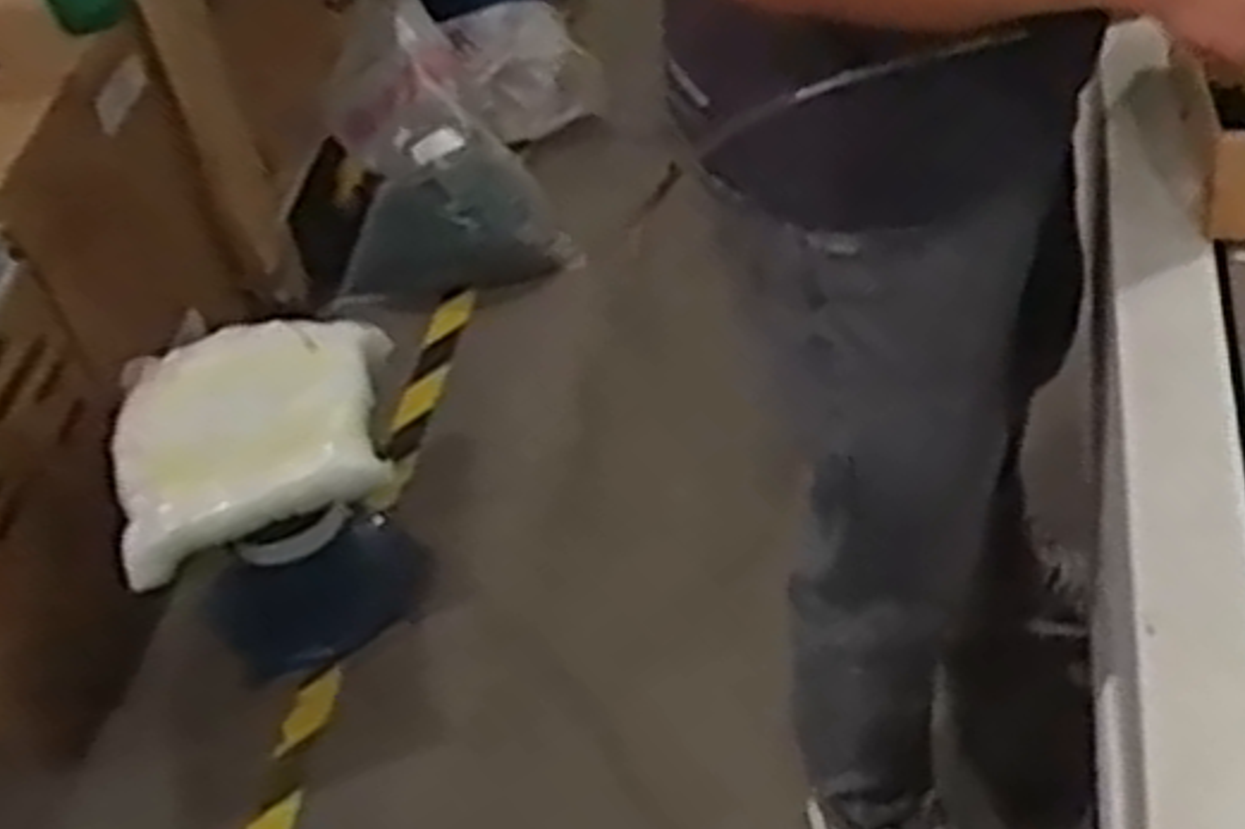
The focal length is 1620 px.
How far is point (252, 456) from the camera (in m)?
1.659
